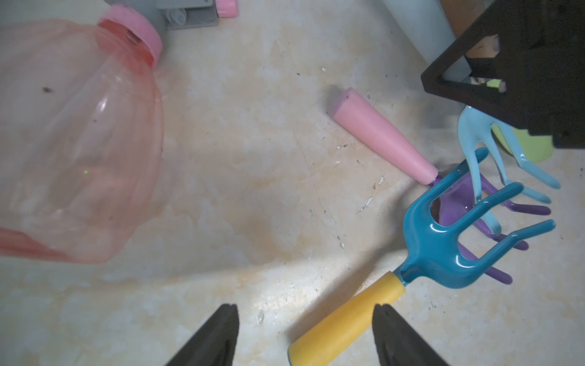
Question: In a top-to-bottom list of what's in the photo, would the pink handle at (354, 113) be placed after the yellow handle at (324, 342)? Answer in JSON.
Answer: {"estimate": "no"}

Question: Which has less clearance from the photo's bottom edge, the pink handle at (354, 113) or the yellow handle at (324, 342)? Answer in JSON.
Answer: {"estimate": "the yellow handle"}

